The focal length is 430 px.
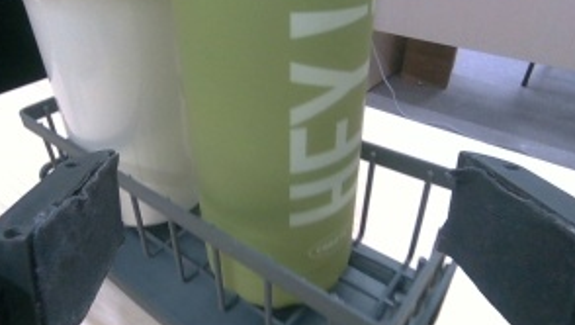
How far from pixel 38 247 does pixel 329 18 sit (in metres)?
0.095

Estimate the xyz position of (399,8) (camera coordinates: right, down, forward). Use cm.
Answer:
(41.1, -56.8, 158.9)

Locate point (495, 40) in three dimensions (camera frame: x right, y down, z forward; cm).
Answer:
(69.1, -41.1, 147.4)

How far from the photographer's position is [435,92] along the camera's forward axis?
79.68 inches

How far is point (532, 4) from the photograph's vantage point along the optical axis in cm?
136.3

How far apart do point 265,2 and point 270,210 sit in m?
0.074

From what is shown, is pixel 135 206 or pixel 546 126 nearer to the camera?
pixel 135 206

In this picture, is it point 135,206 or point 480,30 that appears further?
point 480,30

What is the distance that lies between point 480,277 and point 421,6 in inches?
63.97

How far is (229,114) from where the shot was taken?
0.139 m

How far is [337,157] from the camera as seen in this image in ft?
0.501

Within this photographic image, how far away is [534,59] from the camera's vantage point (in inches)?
56.87

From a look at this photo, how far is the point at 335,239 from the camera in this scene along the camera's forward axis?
17.7cm

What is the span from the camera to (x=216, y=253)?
0.177 meters

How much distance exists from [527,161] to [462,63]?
2093 millimetres

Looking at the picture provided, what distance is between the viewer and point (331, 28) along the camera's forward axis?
0.408 ft

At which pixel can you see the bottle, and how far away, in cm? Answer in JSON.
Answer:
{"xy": [270, 85], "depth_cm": 13.0}
